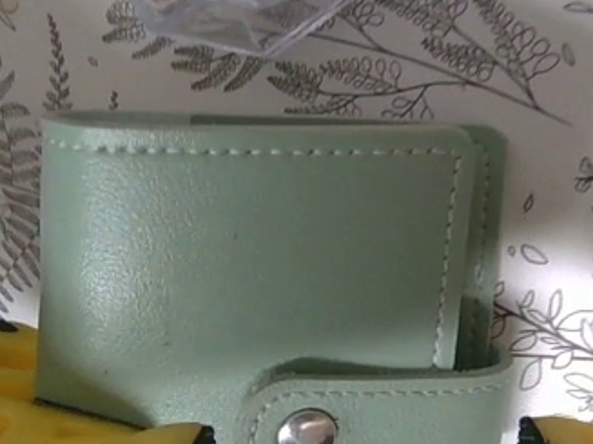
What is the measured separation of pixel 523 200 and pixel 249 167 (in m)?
0.05

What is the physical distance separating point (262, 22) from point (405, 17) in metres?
0.03

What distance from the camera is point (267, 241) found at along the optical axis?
0.11m

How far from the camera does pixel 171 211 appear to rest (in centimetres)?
11.0

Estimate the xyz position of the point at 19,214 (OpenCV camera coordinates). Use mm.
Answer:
(-77, -2, 205)

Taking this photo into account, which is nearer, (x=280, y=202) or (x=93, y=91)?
(x=280, y=202)

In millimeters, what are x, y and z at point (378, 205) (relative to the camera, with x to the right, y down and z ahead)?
(13, -3, 112)

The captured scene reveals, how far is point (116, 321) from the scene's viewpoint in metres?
0.12

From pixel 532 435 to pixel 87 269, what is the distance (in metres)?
0.07

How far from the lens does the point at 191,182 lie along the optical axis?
0.11 m

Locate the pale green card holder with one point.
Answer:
(249, 261)

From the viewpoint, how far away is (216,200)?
110 millimetres

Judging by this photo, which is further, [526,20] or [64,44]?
[64,44]

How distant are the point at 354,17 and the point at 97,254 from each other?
67 millimetres

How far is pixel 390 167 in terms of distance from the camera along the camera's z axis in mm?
110

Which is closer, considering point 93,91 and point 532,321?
point 532,321

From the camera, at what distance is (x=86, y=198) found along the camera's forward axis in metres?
0.11

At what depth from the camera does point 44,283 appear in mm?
120
